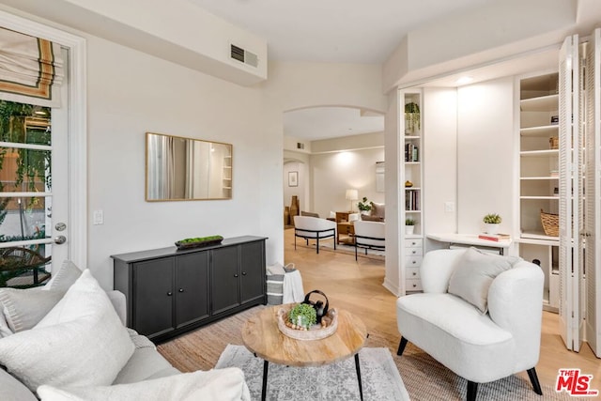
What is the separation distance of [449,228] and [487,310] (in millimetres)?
1948

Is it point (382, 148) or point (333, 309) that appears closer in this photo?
point (333, 309)

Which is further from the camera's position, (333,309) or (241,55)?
(241,55)

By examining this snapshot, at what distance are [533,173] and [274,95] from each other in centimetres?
326

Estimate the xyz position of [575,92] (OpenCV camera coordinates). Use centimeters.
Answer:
(221, -87, 249)

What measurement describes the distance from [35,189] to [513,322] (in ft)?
11.2

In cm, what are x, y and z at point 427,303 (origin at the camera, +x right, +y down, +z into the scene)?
(91, 74, 222)

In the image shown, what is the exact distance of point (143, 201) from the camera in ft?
9.45

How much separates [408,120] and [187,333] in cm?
351

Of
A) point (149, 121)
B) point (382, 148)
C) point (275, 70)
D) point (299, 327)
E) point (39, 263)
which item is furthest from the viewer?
point (382, 148)

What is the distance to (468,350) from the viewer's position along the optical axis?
1.82m

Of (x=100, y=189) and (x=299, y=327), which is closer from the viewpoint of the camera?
(x=299, y=327)

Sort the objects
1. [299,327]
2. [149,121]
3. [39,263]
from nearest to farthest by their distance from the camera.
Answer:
[299,327] → [39,263] → [149,121]

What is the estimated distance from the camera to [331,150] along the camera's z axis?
31.9 ft

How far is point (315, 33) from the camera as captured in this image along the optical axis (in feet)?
10.9

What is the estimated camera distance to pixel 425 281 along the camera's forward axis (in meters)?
2.51

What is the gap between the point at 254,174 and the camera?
3.91 meters

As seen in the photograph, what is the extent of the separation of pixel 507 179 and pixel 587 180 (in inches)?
35.3

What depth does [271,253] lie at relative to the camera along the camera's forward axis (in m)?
3.99

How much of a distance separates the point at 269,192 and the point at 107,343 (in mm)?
2843

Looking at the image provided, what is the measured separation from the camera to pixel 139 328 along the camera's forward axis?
2.51 meters

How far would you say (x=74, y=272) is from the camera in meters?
1.67

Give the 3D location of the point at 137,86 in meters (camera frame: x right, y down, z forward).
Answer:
(-1.47, -1.03, 2.80)
